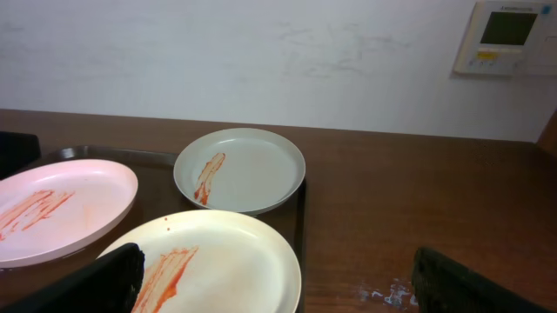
Q1. how much further back is the spot at (408,187) compared to the spot at (536,298)
Say it as you would aloud.
A1. sixteen centimetres

Q2. distance between the spot at (536,298) and the spot at (311,182)? Say it as you would aloud.
A2. twenty-eight centimetres

Q3. Along the camera's optical axis, how much farther is the spot at (377,106) than the spot at (12,236)? Say it as you would aloud.
A3. twenty-nine centimetres

